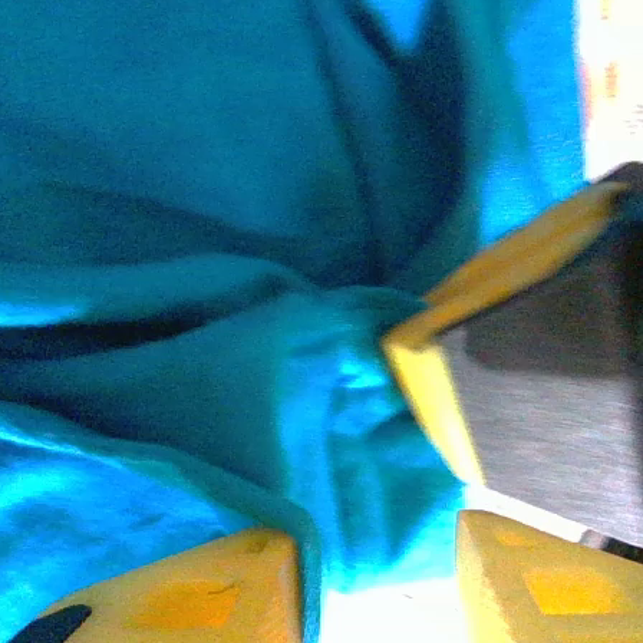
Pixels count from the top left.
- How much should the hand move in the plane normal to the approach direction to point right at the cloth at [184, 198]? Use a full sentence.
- The sideways and vertical offset from the gripper's axis to the cloth at [184, 198] is 4.1 centimetres to the left and 4.7 centimetres up.
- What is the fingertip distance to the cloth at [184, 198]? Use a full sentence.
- The gap from the gripper tips to the cloth at [184, 198] is around 7.8 centimetres.
